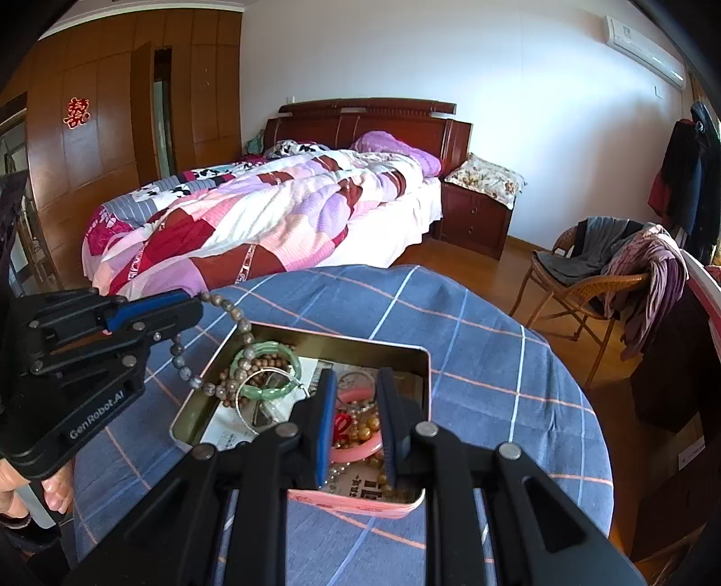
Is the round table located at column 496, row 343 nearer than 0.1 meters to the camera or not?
No
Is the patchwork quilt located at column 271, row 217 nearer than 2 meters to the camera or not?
Yes
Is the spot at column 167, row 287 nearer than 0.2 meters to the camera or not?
No
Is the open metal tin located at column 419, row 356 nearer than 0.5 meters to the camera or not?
Yes
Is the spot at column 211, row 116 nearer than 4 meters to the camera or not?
Yes
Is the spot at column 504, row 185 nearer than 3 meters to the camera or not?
Yes
